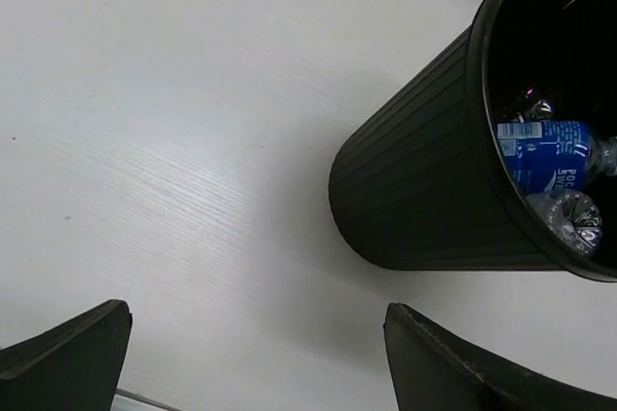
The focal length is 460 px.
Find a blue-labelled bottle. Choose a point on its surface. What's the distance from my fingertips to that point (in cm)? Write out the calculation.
Where the fingertips would meet: at (254, 312), depth ≈ 14.9 cm
Blue-labelled bottle: at (551, 154), depth ≈ 36.4 cm
Forward = object depth − fingertip depth = 36.4 − 14.9 = 21.5 cm
Right of the fingertips ≈ 22.8 cm
Down from the fingertips ≈ -10.0 cm
Straight-line distance = √(forward² + right² + down²) = √(21.5² + 22.8² + (-10.0)²) = 32.9 cm
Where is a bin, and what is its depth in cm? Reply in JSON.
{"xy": [425, 197], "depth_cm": 35.6}
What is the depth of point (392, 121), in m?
0.40
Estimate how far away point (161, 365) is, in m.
0.46
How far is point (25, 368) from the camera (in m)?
0.09
